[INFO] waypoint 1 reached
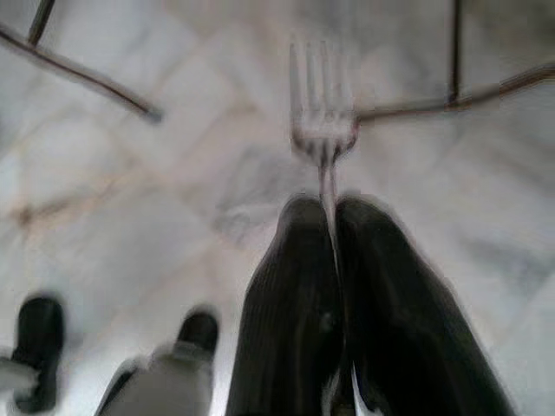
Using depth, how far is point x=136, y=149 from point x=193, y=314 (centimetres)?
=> 33.6
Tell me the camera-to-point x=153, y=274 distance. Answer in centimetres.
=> 63.0
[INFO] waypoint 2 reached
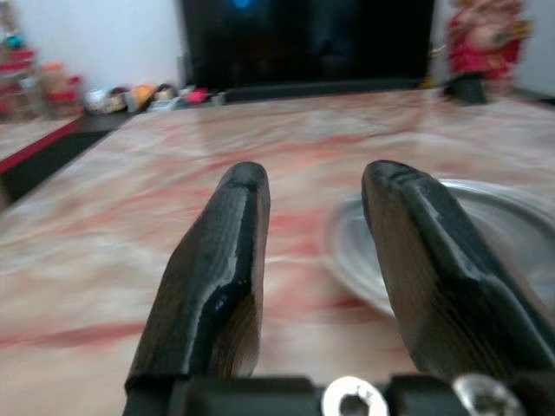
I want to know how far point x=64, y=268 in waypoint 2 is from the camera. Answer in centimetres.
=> 31.6
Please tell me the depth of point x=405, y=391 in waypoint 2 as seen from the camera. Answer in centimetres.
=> 6.1
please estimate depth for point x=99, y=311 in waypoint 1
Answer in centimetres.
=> 60.9
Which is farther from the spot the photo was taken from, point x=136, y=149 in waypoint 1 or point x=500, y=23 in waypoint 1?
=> point x=500, y=23 in waypoint 1
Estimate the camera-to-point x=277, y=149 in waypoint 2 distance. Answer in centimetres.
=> 56.5
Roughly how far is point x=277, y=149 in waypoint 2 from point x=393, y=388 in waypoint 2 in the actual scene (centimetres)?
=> 51.7
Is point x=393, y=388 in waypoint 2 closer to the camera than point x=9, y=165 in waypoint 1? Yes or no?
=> Yes
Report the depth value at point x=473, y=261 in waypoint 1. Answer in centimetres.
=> 72.6
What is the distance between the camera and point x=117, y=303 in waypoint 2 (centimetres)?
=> 26.9
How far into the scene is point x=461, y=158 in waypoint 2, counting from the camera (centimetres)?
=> 47.3
